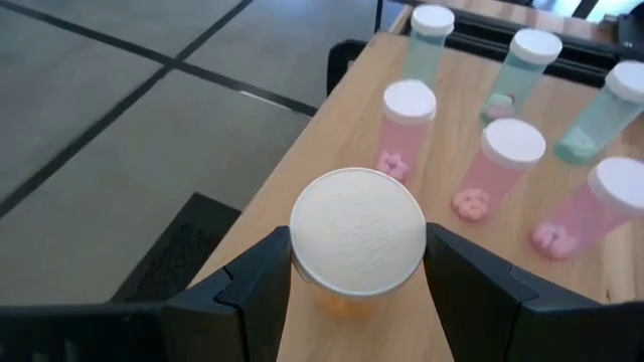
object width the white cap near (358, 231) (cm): 4.1
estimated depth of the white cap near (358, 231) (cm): 9.8
